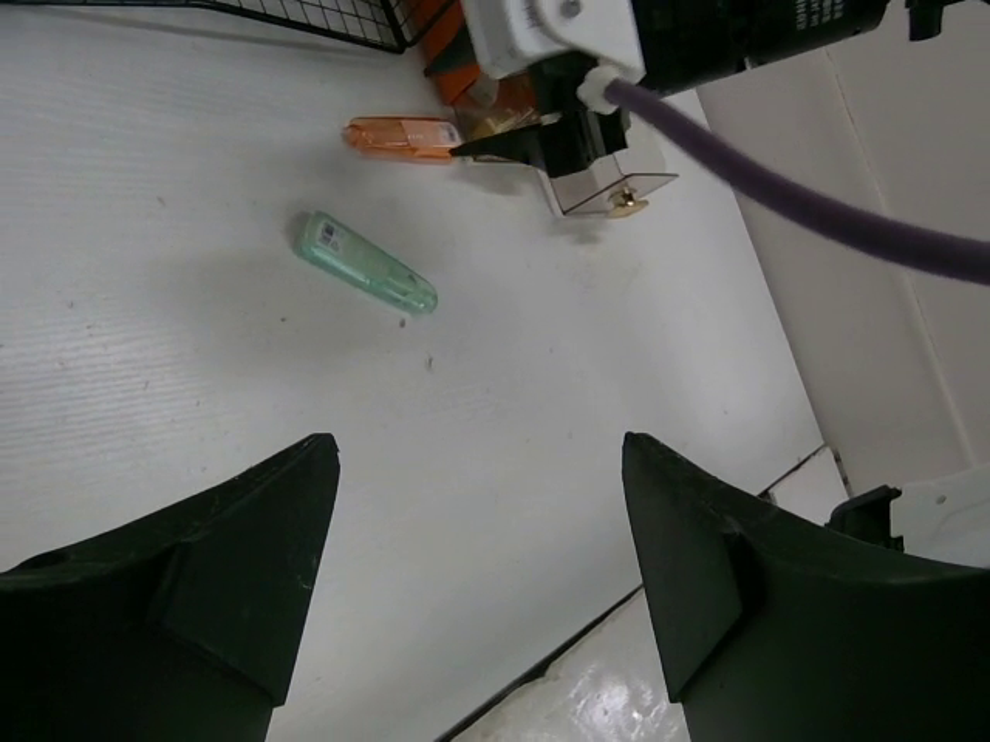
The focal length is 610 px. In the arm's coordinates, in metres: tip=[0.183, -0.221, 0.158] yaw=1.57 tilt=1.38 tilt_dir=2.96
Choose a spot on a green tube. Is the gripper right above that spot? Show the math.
Green tube: pixel (368, 268)
Spot straight below the gripper: (245, 530)
Offset right in the picture ≈ 0.037 m
Offset up in the picture ≈ 0.140 m
Picture right, in the arm's axes = (cos(yaw), sin(yaw)) = (cos(1.57), sin(1.57)) = (0.001, 1.000)
Picture up, in the arm's axes = (-sin(yaw), cos(yaw)) = (-1.000, 0.001)
Move = offset right × picture right + offset up × picture up = 0.037 × (0.001, 1.000) + 0.140 × (-1.000, 0.001) = (-0.140, 0.037) m
New position = tip + move = (0.183, -0.221) + (-0.140, 0.037) = (0.043, -0.184) m
Length of the move = √((-0.140)² + 0.037²) = 0.145 m
Lined up (within 0.02 m)? 0.145 ≥ 0.02, so no
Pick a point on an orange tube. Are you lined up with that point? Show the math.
Orange tube: pixel (399, 138)
Spot straight below the gripper: (245, 530)
Offset right in the picture ≈ 0.048 m
Offset up in the picture ≈ 0.238 m
Picture right, in the arm's axes = (cos(yaw), sin(yaw)) = (cos(1.57), sin(1.57)) = (0.001, 1.000)
Picture up, in the arm's axes = (-sin(yaw), cos(yaw)) = (-1.000, 0.001)
Move = offset right × picture right + offset up × picture up = 0.048 × (0.001, 1.000) + 0.238 × (-1.000, 0.001) = (-0.238, 0.048) m
New position = tip + move = (0.183, -0.221) + (-0.238, 0.048) = (-0.055, -0.173) m
Length of the move = √((-0.238)² + 0.048²) = 0.243 m
Lined up (within 0.02 m)? 0.243 ≥ 0.02, so no
